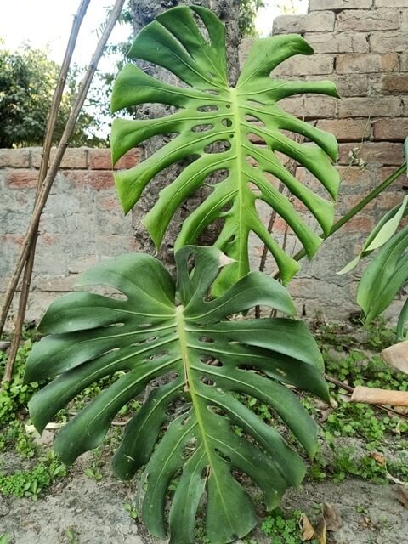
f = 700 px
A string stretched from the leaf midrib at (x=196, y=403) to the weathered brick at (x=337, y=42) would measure 1.58 metres.
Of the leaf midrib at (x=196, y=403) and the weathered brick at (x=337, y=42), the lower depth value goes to the leaf midrib.
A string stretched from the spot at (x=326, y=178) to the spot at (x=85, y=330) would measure 0.56 metres.
